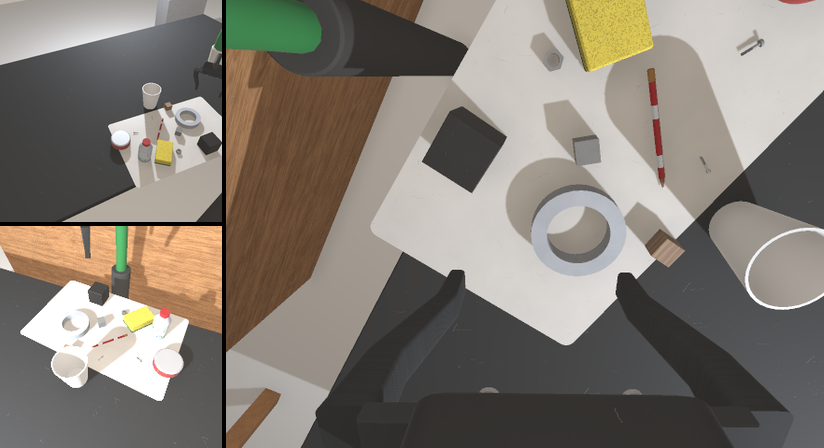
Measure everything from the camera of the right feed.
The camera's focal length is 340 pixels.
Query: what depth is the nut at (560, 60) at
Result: 35.0 cm.
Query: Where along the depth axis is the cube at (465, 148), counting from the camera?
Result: 34.0 cm.
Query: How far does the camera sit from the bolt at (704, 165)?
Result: 39.3 cm.
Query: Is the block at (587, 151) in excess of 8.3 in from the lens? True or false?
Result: True.
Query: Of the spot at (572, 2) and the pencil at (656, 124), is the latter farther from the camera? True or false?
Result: True.
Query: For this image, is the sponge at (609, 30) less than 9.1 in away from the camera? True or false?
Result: False.
